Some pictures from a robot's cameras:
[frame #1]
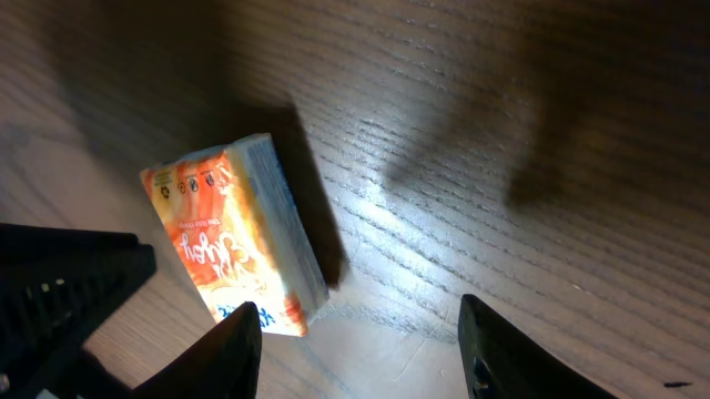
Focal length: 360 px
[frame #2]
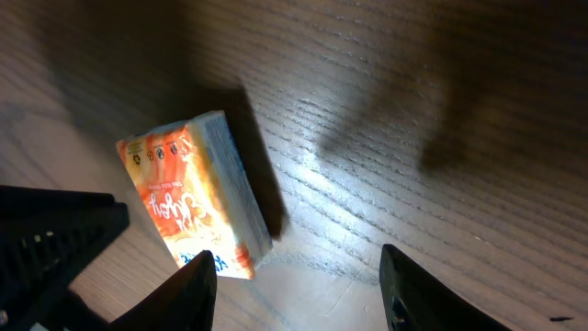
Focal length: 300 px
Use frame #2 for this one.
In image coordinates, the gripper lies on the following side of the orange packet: right.
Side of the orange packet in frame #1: left.
